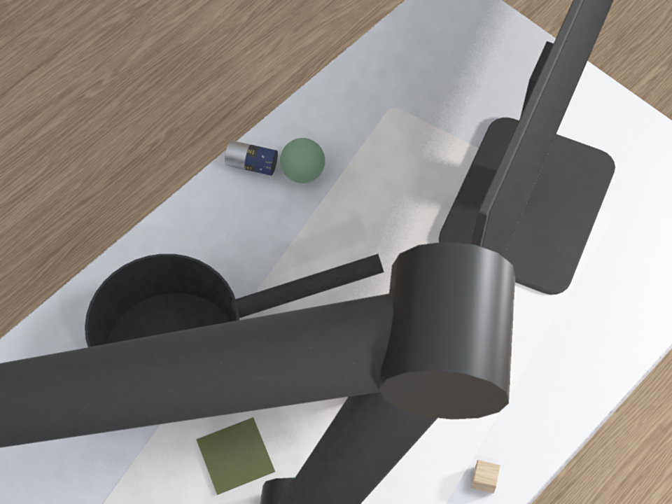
Operator: Is the battery at column 250, row 157 farther from the camera than the surface at column 558, row 479?
Robot: No.
Operator: If you stretched a string from the monitor at column 561, row 177 straight to the block at column 485, row 476, how long would it be in centimeters? Use a full sentence.
Robot: The distance of the monitor at column 561, row 177 from the block at column 485, row 476 is about 41 centimetres.
Operator: Which object has the greater depth, the block at column 485, row 476 or the surface at column 460, row 162? Use a full sentence.
Robot: Of the block at column 485, row 476 and the surface at column 460, row 162, the camera is farther from the surface at column 460, row 162.
Operator: In this picture, how far from the camera is the surface at column 474, row 358 in centimeters? Use a full sentence.
Robot: The camera depth at the surface at column 474, row 358 is 65 centimetres.
